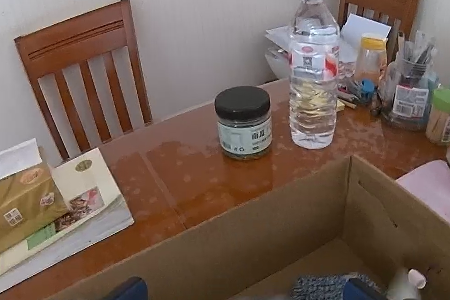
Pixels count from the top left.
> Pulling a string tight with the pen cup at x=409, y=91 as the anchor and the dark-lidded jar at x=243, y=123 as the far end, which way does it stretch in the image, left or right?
left
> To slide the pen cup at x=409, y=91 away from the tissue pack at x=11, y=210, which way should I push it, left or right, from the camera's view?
right
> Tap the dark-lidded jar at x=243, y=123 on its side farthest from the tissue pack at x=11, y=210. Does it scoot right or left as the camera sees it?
left
